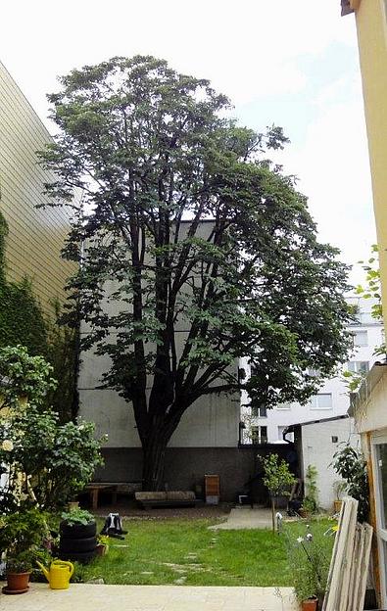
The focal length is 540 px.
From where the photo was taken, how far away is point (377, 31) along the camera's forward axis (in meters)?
3.72

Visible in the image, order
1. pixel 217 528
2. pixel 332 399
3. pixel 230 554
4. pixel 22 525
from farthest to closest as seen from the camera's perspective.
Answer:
pixel 332 399, pixel 217 528, pixel 230 554, pixel 22 525

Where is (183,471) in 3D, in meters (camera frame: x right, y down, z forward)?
(-0.31, 5.33, 17.31)

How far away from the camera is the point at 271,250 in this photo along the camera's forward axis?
15.3m

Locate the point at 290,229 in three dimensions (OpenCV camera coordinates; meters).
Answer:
(2.80, -2.20, 15.59)

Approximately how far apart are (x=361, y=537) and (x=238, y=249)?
12080 mm

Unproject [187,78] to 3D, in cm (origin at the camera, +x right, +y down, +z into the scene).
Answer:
(-17, -643, 1528)

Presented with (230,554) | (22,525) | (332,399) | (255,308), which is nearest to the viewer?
(22,525)

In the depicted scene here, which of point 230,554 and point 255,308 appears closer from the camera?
point 230,554

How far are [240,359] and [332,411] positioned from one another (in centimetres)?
1166

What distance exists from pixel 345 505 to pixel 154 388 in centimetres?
1191

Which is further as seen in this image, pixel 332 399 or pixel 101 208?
pixel 332 399

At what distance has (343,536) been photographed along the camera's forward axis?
4188 mm

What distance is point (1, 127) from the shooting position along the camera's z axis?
13.0 metres

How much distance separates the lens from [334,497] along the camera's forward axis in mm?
13984

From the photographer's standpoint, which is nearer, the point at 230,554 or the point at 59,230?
the point at 230,554

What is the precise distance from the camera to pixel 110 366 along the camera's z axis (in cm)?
1839

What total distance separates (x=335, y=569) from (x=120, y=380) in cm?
1095

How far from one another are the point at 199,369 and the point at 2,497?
10.5 m

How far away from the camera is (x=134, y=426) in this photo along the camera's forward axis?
17.9 m

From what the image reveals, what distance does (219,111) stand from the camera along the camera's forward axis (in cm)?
1555

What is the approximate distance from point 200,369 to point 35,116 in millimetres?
9063

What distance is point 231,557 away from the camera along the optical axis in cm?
846
